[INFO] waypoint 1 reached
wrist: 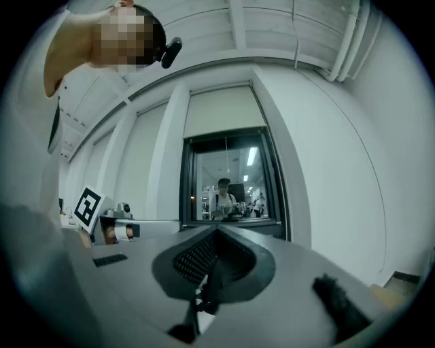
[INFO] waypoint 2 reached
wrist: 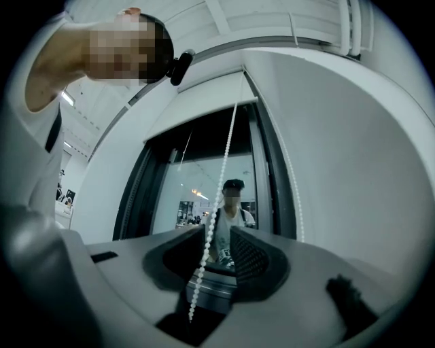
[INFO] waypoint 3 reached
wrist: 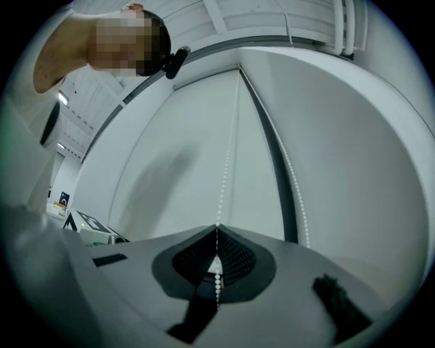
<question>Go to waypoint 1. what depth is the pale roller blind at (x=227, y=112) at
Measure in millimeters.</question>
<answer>870mm</answer>
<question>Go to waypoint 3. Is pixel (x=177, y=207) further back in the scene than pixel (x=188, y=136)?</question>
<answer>nope</answer>
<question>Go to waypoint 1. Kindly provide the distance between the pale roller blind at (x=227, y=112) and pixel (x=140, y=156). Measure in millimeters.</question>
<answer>946mm</answer>
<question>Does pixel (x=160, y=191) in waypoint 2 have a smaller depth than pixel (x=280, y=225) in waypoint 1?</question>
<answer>nope</answer>
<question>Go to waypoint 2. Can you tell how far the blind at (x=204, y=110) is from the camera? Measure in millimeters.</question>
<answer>481mm</answer>
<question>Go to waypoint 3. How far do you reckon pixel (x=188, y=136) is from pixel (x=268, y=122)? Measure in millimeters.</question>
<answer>304mm</answer>
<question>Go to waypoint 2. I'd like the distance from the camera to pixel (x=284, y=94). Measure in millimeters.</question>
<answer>154mm</answer>
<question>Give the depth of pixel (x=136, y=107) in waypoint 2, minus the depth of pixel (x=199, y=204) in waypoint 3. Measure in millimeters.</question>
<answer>278mm</answer>
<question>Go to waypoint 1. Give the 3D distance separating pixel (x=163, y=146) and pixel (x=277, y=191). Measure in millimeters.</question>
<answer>841mm</answer>
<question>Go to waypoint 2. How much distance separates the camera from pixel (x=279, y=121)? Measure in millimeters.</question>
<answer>233mm</answer>
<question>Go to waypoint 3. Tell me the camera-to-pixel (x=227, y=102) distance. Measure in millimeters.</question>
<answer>427mm</answer>
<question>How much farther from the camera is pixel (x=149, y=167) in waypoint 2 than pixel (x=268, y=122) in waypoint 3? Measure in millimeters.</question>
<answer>305mm</answer>
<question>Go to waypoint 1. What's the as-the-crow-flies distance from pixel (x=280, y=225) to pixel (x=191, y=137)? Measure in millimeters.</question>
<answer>1002mm</answer>
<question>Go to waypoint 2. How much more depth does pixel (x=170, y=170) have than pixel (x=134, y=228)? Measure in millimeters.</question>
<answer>299mm</answer>
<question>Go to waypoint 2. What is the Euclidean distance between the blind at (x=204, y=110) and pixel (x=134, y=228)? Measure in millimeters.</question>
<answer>776mm</answer>
